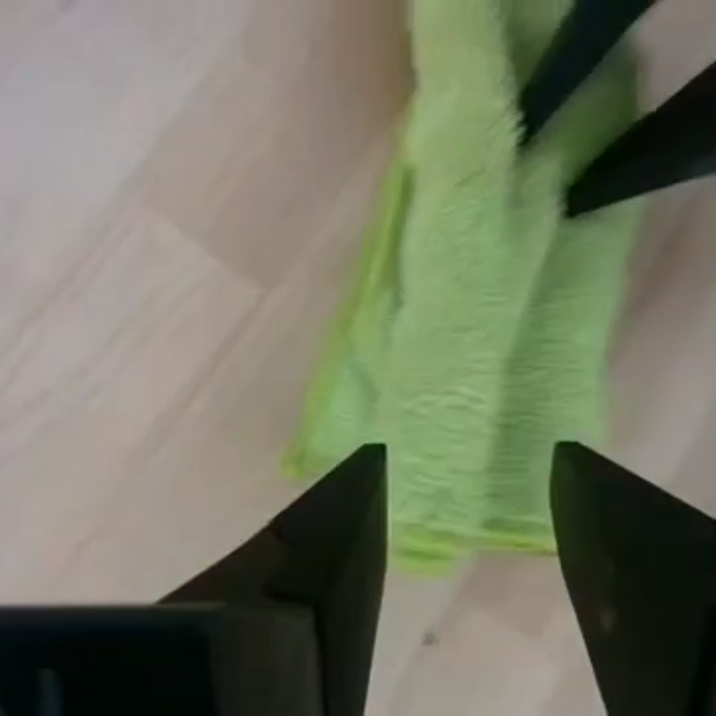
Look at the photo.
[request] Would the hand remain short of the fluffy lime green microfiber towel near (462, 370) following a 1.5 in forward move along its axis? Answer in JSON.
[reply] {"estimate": true}
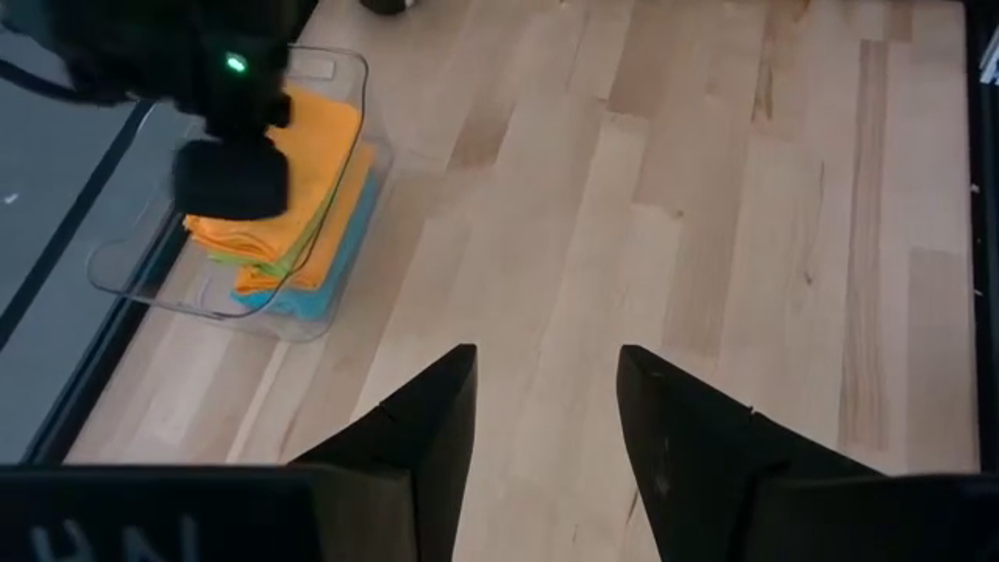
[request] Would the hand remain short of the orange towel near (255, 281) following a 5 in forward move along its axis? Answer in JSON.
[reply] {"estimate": true}
